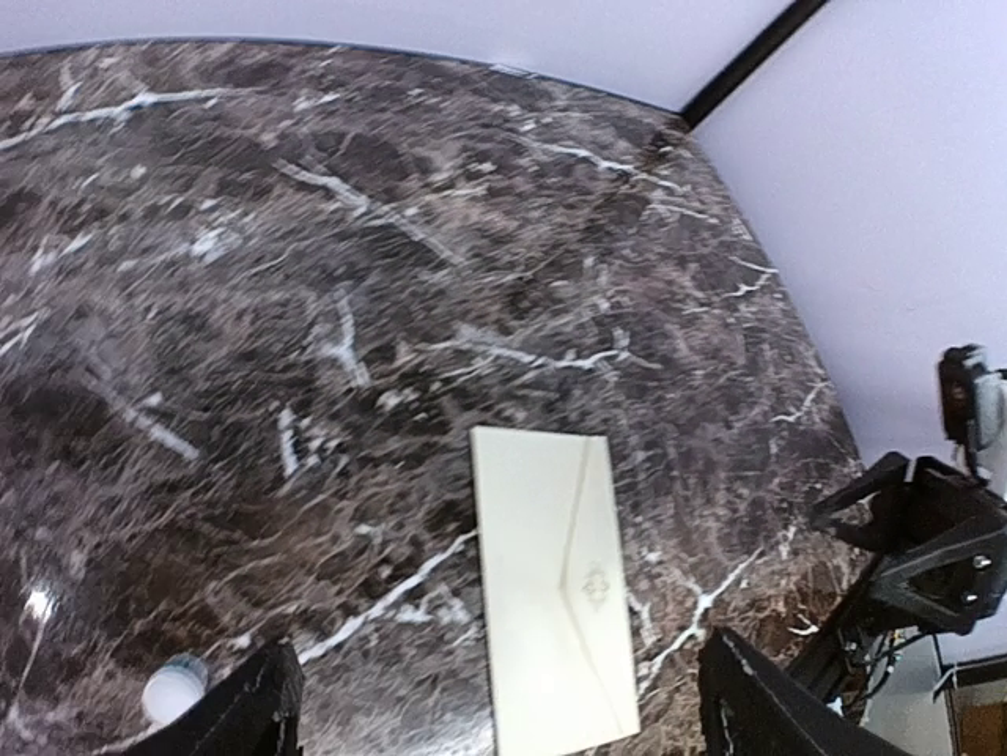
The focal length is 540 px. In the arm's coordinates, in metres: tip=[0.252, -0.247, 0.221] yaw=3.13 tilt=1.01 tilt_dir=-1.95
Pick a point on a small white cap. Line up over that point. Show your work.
Small white cap: at (173, 692)
Spot straight below the gripper: (310, 647)
Gap right in the image: about -0.067 m
Gap up in the image: about -0.024 m
Image right, in the arm's axes = (cos(yaw), sin(yaw)) = (cos(3.13), sin(3.13)) = (-1.000, 0.012)
Image up, in the arm's axes = (-sin(yaw), cos(yaw)) = (-0.012, -1.000)
Move = gap right * image right + gap up * image up = -0.067 * (-1.000, 0.012) + (-0.024) * (-0.012, -1.000) = (0.067, 0.023) m
Goal = tip + move = (0.252, -0.247) + (0.067, 0.023) = (0.319, -0.224) m
Distance to move = sqrt(0.067^2 + 0.023^2) = 0.071 m
Lined up already (within 0.02 m)? 0.071 >= 0.02, so no
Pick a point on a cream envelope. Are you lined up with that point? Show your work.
Cream envelope: at (554, 586)
Spot straight below the gripper: (310, 647)
Gap right in the image: about 0.148 m
Gap up in the image: about 0.042 m
Image right, in the arm's axes = (cos(yaw), sin(yaw)) = (cos(3.13), sin(3.13)) = (-1.000, 0.012)
Image up, in the arm's axes = (-sin(yaw), cos(yaw)) = (-0.012, -1.000)
Move = gap right * image right + gap up * image up = 0.148 * (-1.000, 0.012) + 0.042 * (-0.012, -1.000) = (-0.149, -0.040) m
Goal = tip + move = (0.252, -0.247) + (-0.149, -0.040) = (0.103, -0.287) m
Distance to move = sqrt((-0.149)^2 + (-0.040)^2) = 0.154 m
Lined up (within 0.02 m)? 0.154 >= 0.02, so no
